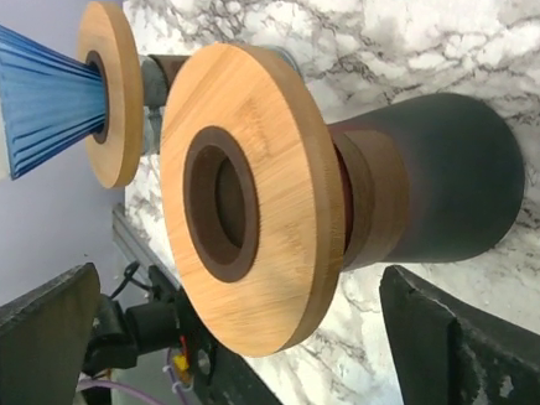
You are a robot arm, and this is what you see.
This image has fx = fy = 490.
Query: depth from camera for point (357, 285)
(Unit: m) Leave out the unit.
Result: 0.344
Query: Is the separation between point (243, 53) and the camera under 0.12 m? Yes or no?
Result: No.
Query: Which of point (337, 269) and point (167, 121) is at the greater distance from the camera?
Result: point (167, 121)
